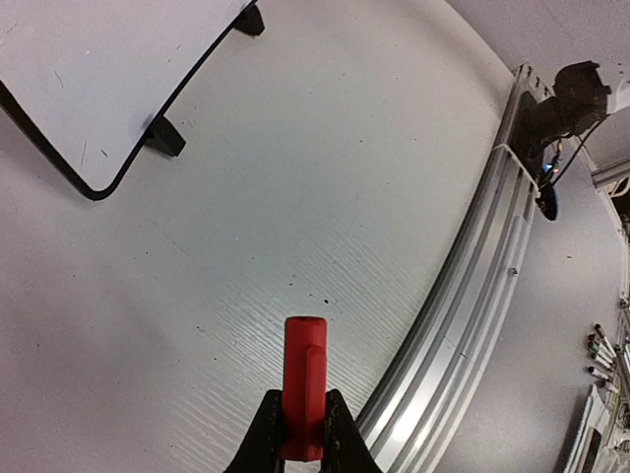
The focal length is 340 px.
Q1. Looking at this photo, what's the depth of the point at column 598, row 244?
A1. 0.494 m

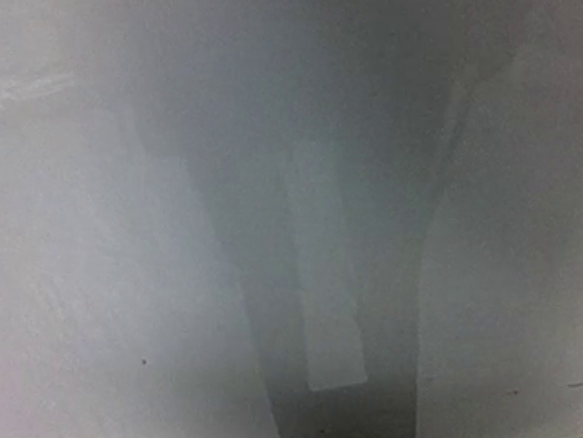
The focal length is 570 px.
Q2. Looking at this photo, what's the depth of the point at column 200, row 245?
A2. 0.068 m

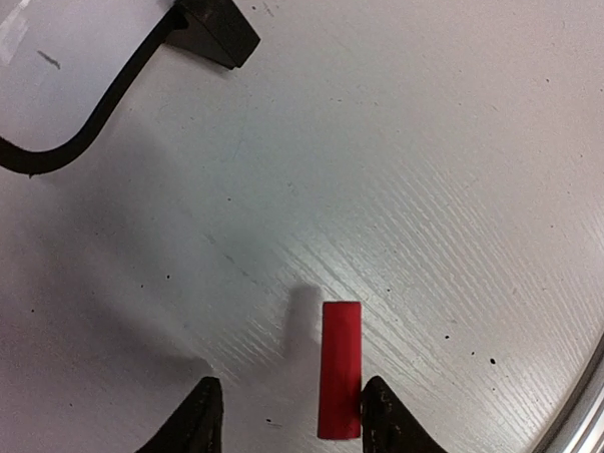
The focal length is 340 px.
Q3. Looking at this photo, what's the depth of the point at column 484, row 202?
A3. 0.128 m

